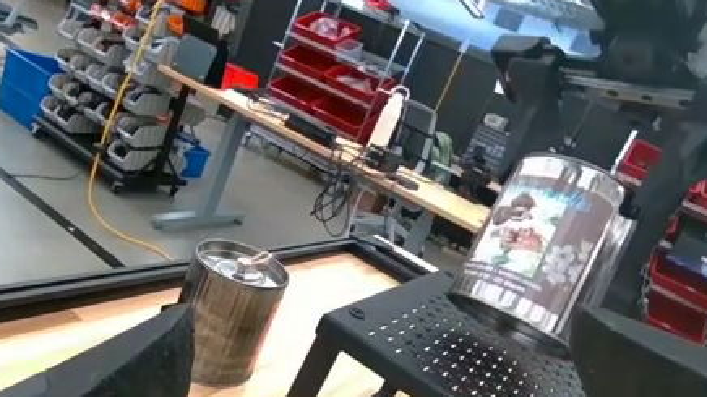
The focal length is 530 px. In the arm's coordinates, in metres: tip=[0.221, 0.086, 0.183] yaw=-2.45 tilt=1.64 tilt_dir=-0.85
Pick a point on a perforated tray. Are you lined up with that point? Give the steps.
Perforated tray: pixel (501, 389)
Spot straight below the gripper: below the image
Gap right in the image ≈ 0.101 m
Gap up in the image ≈ 0.130 m
Image right, in the arm's axes = (cos(yaw), sin(yaw)) = (cos(-2.45), sin(-2.45)) = (-0.770, -0.638)
Image up, in the arm's axes = (-sin(yaw), cos(yaw)) = (0.638, -0.770)
Move = gap right × image right + gap up × image up = 0.101 × (-0.770, -0.638) + 0.130 × (0.638, -0.770) = (0.005, -0.165) m
Target = tip + move = (0.221, 0.086) + (0.005, -0.165) = (0.226, -0.079) m
Distance to move = √(0.005² + (-0.165)²) = 0.165 m
Lined up (within 0.02 m)? 0.165 ≥ 0.02, so no
